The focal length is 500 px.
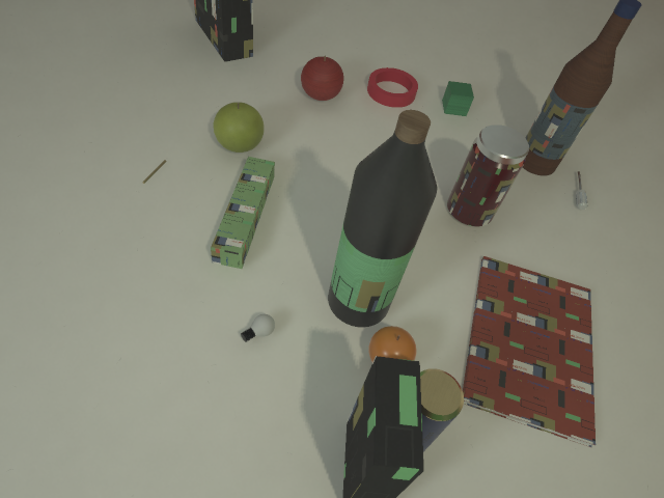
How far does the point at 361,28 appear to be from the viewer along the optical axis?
1157 mm

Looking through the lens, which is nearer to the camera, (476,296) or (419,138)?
(419,138)

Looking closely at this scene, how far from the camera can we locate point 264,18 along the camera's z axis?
3.714ft

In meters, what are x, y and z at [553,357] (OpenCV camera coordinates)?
(0.298, 0.146, 0.669)

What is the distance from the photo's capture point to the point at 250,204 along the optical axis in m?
0.734

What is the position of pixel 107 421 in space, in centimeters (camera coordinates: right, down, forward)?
(-25.2, 19.4, 55.9)

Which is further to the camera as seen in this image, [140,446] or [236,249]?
[236,249]

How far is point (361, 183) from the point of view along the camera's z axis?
0.499 m

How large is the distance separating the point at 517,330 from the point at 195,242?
0.473 metres

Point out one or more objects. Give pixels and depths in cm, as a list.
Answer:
- bottle [383, 223]: 50.6 cm
- box [385, 432]: 40.8 cm
- bulb [259, 327]: 62.7 cm

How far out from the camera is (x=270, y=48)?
1060 mm

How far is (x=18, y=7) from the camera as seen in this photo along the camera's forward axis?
1037mm

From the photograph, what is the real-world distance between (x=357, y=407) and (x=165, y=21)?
942mm

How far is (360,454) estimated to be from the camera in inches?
18.12

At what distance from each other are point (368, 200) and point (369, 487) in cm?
26.6

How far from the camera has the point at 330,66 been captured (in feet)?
3.001

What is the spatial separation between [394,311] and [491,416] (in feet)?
0.591
